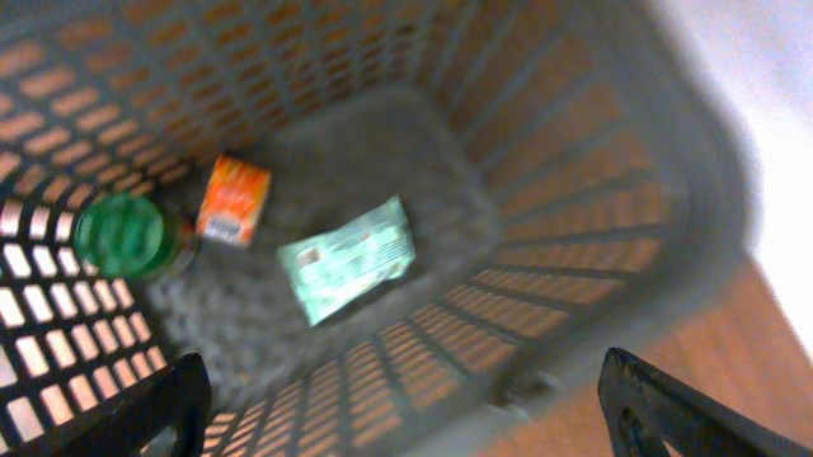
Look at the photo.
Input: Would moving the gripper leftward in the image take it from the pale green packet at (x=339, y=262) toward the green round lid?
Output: yes
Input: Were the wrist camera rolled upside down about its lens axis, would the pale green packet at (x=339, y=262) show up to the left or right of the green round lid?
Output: left
